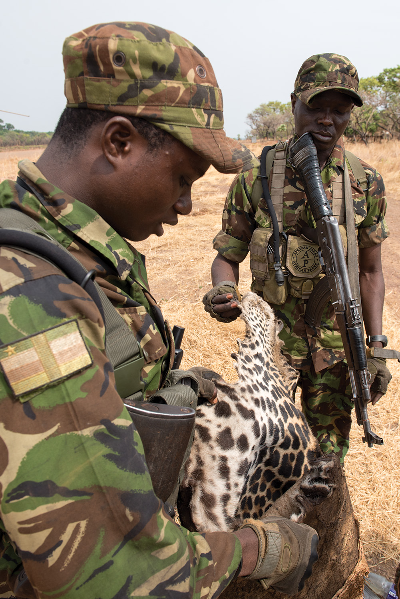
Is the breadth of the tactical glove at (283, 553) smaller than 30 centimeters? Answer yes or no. Yes
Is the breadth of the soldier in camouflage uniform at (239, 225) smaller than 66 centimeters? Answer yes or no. Yes
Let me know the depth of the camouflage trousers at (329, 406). 137.9 centimeters
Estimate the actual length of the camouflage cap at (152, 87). 30.6 centimeters
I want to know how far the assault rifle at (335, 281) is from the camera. 116.8 centimeters
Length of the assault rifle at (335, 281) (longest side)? 76.2 centimeters
